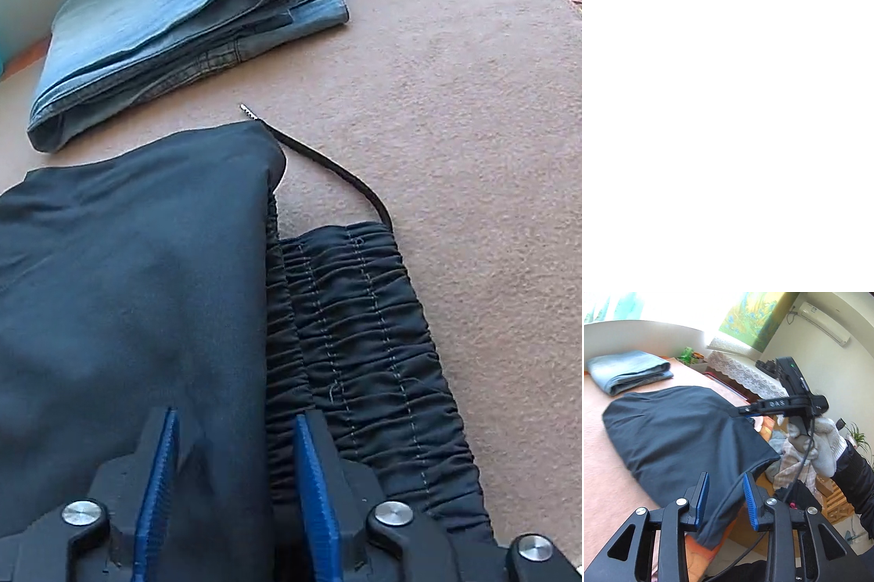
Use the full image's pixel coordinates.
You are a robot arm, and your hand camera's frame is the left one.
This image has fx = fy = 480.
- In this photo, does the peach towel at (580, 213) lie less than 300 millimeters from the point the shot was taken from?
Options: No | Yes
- Yes
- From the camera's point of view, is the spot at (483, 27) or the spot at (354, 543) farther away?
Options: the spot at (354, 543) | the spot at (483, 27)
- the spot at (483, 27)
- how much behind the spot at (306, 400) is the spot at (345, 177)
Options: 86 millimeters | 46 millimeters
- 86 millimeters
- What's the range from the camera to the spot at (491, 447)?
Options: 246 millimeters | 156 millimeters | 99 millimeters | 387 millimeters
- 156 millimeters
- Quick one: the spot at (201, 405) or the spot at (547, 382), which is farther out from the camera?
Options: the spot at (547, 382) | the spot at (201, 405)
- the spot at (547, 382)
